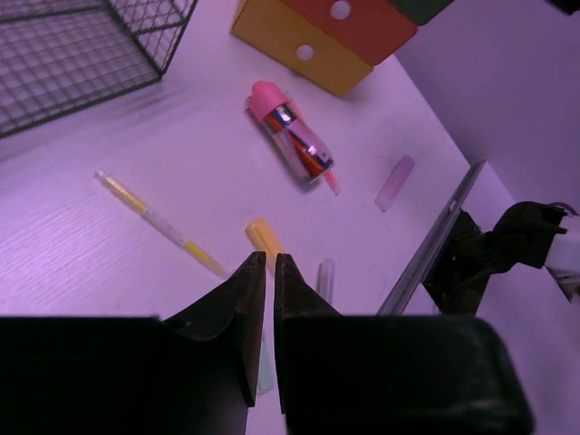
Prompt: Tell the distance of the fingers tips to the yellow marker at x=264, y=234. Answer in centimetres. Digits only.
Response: 22.6

